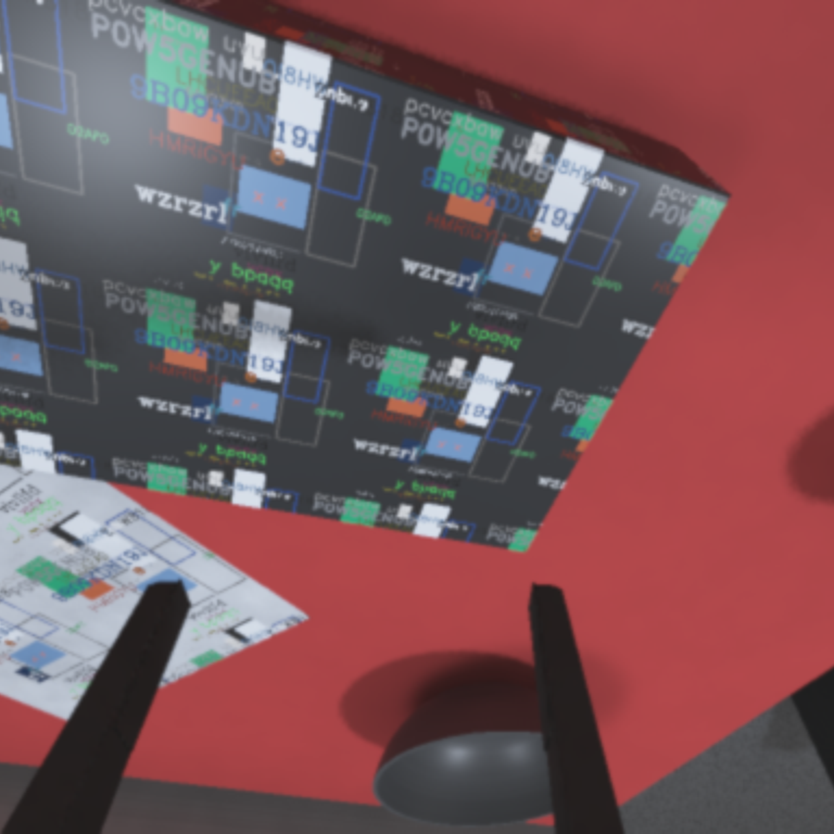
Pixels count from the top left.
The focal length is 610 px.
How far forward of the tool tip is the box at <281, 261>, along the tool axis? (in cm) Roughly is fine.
Around 8 cm to go.
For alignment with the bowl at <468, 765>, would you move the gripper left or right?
Right!
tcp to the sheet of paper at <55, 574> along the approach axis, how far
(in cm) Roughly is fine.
13 cm or so.
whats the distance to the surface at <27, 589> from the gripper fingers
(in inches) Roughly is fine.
12 in.
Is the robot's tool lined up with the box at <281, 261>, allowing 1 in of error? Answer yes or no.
no
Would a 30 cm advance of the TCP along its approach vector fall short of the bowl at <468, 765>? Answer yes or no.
no
